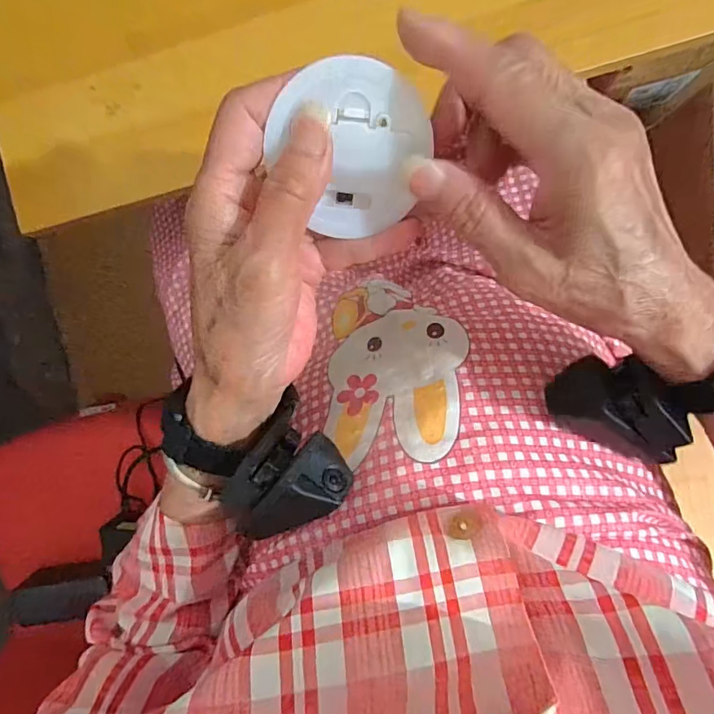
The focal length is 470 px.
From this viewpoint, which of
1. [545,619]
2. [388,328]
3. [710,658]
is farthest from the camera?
[388,328]

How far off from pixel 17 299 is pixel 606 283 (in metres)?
1.00

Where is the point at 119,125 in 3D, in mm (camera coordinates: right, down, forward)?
(-180, -176, 354)

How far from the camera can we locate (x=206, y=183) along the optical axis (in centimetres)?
18.3

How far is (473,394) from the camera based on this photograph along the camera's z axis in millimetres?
240

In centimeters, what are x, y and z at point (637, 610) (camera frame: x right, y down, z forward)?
(9.3, 8.4, 15.4)

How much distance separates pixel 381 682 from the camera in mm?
162

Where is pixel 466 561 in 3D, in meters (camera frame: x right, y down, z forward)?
(0.041, 0.077, 0.176)

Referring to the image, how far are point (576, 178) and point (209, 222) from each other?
13.3 centimetres

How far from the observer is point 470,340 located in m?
0.26

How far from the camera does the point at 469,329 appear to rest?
0.27m

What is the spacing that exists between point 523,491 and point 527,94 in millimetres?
164

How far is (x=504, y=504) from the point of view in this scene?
21.4cm

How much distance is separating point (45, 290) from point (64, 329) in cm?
8.5

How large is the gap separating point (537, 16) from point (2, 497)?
0.81 metres

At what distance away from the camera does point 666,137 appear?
509mm

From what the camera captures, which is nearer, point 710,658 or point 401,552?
point 710,658

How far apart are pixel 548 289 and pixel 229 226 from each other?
125 mm

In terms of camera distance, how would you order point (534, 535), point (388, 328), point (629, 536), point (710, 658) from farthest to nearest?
point (388, 328) → point (629, 536) → point (534, 535) → point (710, 658)

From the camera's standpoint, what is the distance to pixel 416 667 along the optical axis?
16.4 centimetres

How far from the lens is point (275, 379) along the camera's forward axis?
206mm

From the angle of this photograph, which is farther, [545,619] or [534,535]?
[534,535]

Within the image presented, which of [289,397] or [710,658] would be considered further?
[289,397]
